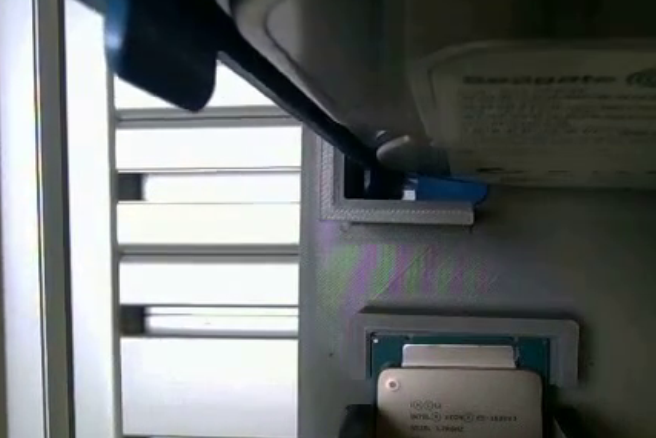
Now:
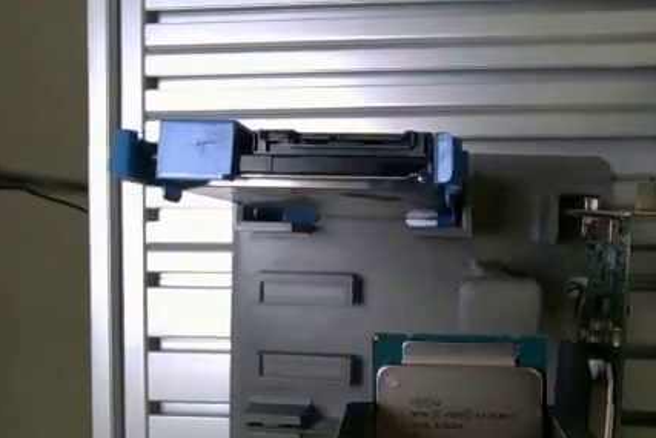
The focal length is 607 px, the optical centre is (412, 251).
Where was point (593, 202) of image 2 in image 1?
out of view
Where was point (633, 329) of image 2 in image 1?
out of view
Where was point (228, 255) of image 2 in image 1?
[283, 271]
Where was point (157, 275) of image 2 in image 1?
[137, 313]
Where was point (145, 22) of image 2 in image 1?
out of view
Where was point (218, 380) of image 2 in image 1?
out of view
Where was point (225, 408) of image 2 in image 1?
out of view
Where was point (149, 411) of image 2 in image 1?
out of view
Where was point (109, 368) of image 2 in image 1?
out of view
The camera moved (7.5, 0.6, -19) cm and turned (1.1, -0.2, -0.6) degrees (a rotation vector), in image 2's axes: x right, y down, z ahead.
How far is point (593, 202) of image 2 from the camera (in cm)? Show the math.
In image 1: out of view, so can't triangulate
Estimated depth ≈ 28.8 cm
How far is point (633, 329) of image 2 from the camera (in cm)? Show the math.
In image 1: out of view, so can't triangulate
Estimated depth ≈ 34.8 cm
